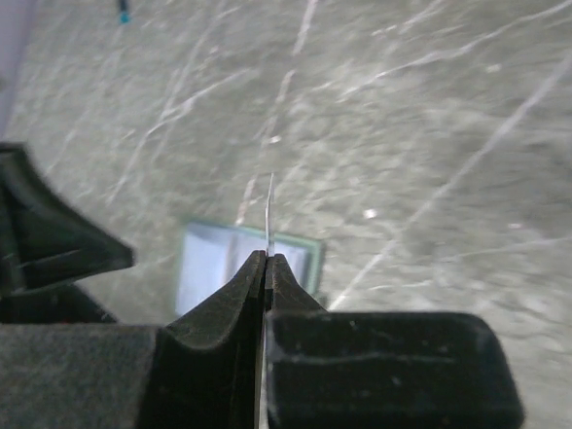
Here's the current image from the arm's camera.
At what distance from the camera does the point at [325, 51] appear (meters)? I'd estimate 0.326 meters.
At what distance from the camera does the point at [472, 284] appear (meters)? I'd estimate 0.259 meters.
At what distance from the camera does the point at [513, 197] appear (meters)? I'd estimate 0.250 meters.
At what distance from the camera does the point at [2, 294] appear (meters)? I'd estimate 0.263 meters.
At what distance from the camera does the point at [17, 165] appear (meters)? I'd estimate 0.258 meters.
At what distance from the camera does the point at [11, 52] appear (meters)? I'd estimate 0.598 meters.
